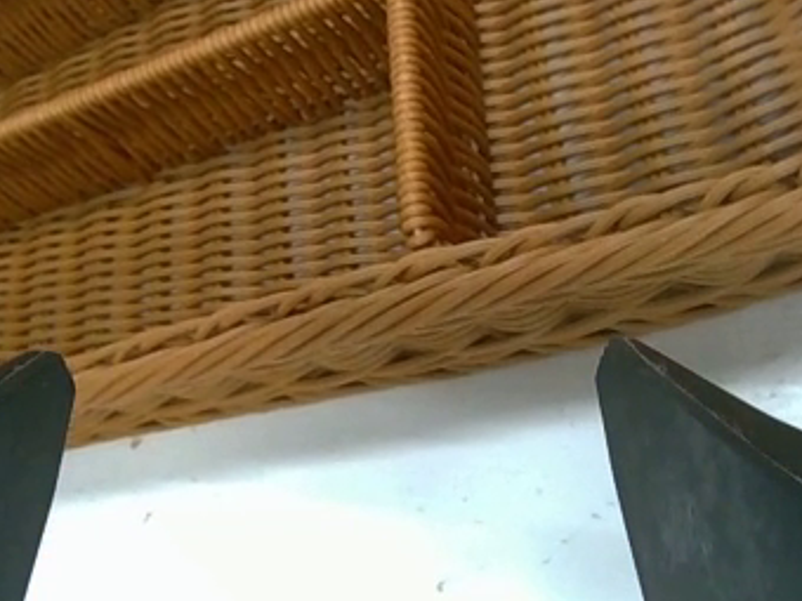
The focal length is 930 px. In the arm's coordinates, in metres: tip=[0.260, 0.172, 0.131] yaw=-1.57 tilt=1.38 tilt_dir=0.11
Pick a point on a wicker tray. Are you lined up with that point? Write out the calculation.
Wicker tray: at (739, 50)
Where the gripper would land if lowered straight down: (576, 494)
Offset right in the image ≈ 0.063 m
Offset up in the image ≈ 0.107 m
Image right, in the arm's axes = (cos(yaw), sin(yaw)) = (cos(-1.57), sin(-1.57)) = (0.001, -1.000)
Image up, in the arm's axes = (-sin(yaw), cos(yaw)) = (1.000, 0.001)
Move = offset right · image right + offset up · image up = 0.063 · (0.001, -1.000) + 0.107 · (1.000, 0.001) = (0.107, -0.063) m
Target = tip + move = (0.260, 0.172) + (0.107, -0.063) = (0.367, 0.109) m
Length of the move = √(0.107² + (-0.063)²) = 0.124 m
Lined up (within 0.02 m)? 0.124 ≥ 0.02, so no
